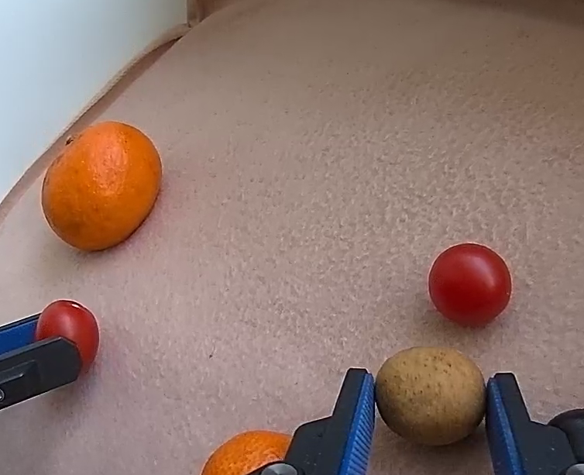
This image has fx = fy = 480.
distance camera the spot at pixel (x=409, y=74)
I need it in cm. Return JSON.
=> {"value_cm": 22.8}
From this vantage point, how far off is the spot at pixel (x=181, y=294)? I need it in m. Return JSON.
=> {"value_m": 0.199}
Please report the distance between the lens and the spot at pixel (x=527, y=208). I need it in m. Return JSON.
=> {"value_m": 0.152}
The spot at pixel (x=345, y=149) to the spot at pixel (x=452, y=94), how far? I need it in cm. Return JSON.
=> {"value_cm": 5.7}
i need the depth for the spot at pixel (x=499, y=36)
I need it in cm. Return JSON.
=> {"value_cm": 21.9}
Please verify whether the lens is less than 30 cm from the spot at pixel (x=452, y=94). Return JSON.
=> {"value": true}
